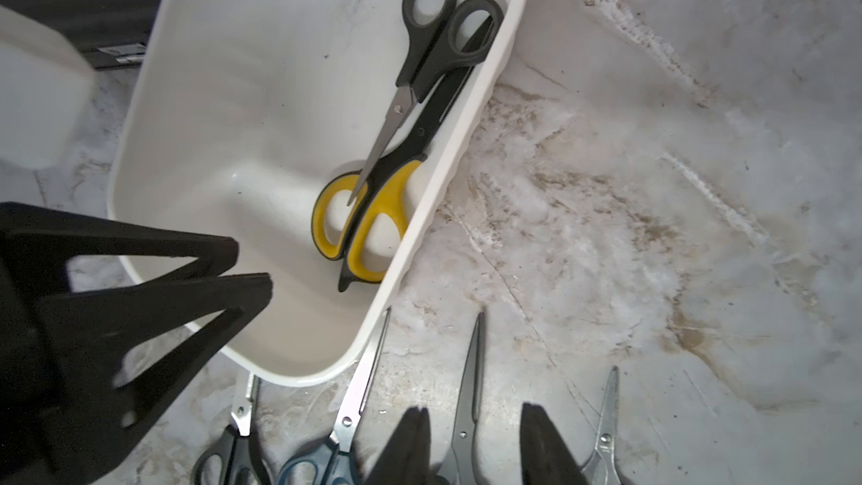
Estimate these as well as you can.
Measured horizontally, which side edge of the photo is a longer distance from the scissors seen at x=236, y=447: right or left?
right
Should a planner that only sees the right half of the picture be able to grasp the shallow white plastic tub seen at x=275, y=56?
no
